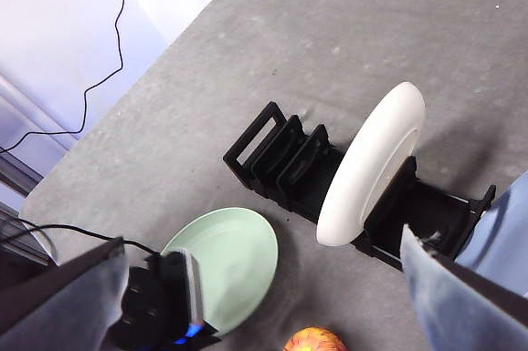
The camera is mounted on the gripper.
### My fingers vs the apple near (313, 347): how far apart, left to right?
right: 0.05m

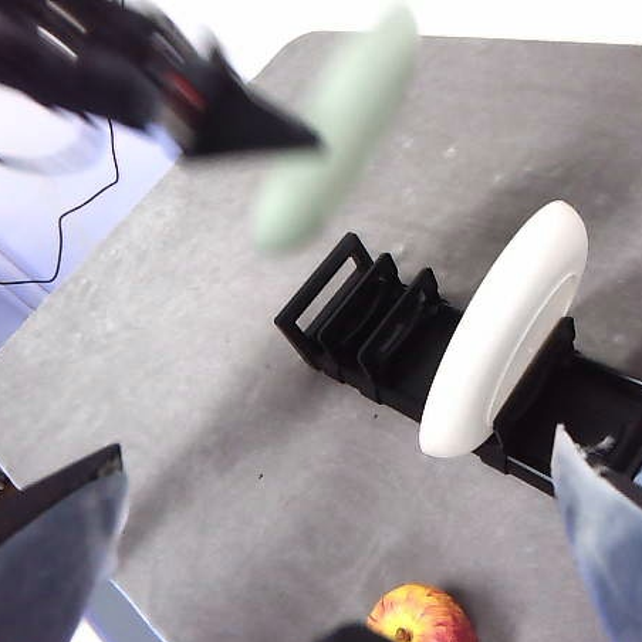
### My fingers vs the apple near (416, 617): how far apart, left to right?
right: 0.05m

